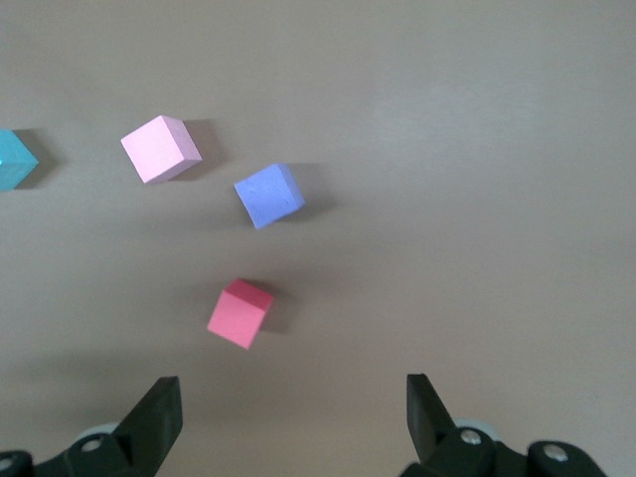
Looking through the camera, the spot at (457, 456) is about 9.6 cm away.
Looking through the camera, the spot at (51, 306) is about 58.8 cm away.
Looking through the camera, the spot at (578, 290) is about 50.3 cm away.
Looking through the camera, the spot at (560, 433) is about 54.1 cm away.
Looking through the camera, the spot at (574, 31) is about 45.0 cm away.
